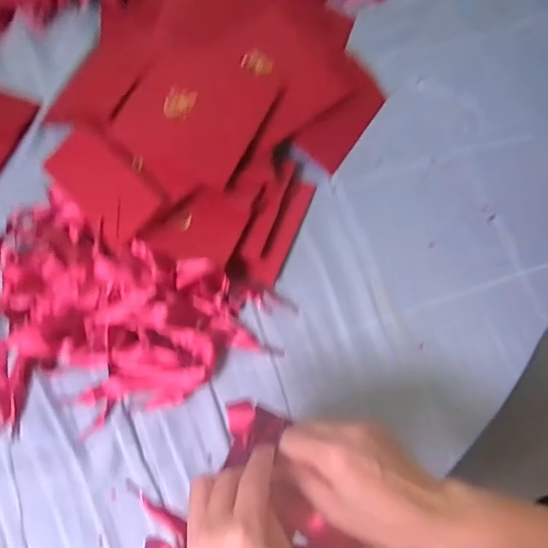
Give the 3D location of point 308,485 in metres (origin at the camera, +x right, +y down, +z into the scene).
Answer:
(0.023, 0.141, 0.296)

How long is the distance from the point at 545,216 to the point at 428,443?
0.296 m

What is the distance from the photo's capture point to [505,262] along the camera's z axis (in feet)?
1.765

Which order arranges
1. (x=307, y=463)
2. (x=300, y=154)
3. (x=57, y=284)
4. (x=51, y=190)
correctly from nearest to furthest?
(x=307, y=463), (x=57, y=284), (x=51, y=190), (x=300, y=154)

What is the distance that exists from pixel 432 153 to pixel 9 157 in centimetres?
50.9

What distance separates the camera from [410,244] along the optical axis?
54.1cm

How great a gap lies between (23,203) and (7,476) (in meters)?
0.309

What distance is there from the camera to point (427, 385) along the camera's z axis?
471 mm

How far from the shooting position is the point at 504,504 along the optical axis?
0.285 m

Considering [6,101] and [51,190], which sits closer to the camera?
[51,190]

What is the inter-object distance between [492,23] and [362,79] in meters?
0.198

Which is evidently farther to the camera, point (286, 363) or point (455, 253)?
point (455, 253)

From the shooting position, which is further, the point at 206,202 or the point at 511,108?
the point at 511,108

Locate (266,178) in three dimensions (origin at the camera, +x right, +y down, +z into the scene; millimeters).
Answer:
(-9, -101, 515)

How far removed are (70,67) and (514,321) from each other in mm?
617

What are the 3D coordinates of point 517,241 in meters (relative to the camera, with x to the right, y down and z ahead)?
(0.271, -0.034, 0.545)

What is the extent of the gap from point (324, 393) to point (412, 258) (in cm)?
18.7

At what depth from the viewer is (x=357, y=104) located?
58.6 centimetres

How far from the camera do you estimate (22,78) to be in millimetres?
602

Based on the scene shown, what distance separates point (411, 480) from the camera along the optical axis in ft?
0.920

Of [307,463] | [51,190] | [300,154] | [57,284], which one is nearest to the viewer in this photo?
[307,463]

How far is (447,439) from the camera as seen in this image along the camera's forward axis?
0.447 metres

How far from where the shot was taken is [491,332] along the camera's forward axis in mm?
503
